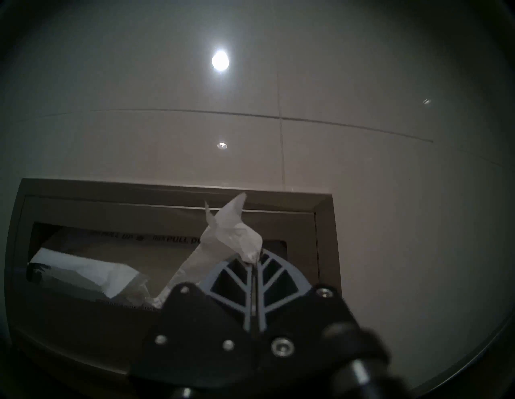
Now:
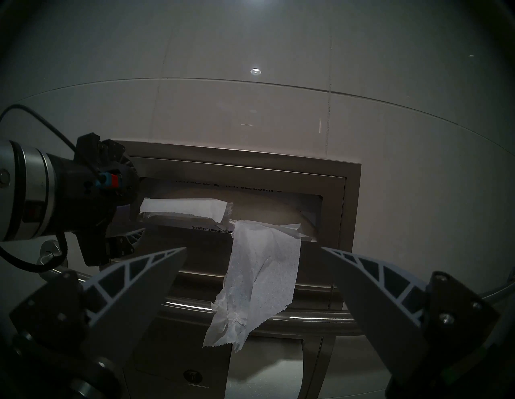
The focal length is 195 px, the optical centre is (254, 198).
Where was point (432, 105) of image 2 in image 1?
[399, 125]
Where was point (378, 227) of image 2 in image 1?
[372, 278]
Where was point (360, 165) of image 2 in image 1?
[330, 196]
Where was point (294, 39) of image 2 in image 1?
[239, 72]
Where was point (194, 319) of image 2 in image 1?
out of view
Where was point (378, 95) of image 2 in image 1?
[336, 119]
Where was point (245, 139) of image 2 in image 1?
[177, 173]
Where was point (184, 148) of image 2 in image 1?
[96, 186]
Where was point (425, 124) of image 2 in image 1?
[396, 145]
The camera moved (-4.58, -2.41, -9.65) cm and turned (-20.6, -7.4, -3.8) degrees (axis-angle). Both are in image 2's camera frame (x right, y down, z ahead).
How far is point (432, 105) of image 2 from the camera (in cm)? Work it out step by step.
Match in image 1: (399, 125)
Lens distortion: too large to triangulate
Estimated depth ~ 31.1 cm
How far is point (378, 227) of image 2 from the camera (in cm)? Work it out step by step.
Match in image 1: (372, 278)
Lens distortion: too large to triangulate
Estimated depth ~ 31.6 cm
